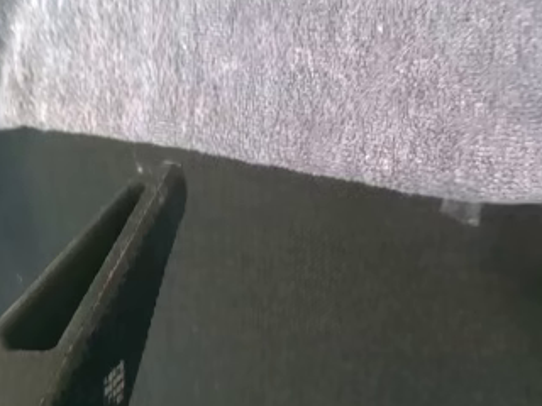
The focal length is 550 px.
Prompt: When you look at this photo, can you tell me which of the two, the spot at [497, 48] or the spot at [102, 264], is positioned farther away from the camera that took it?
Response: spot at [497, 48]

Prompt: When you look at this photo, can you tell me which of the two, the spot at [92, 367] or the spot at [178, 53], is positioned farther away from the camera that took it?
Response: spot at [178, 53]

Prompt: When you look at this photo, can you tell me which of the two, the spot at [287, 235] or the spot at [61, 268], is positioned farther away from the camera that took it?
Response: spot at [287, 235]

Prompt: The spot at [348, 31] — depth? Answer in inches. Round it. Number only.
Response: 7

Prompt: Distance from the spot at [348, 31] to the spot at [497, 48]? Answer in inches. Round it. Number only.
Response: 2

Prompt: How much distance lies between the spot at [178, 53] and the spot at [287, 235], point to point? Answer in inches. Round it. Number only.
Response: 3

